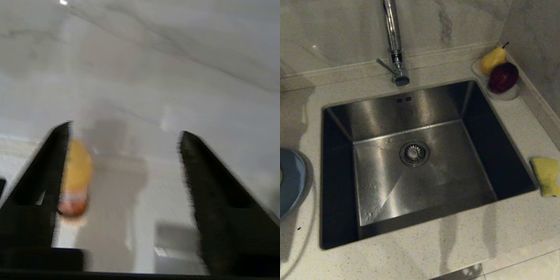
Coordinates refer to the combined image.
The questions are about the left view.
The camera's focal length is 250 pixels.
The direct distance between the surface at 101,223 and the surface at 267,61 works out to 336 mm.
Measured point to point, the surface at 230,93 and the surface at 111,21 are 182 mm apart.
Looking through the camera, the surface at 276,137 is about 428 mm away.
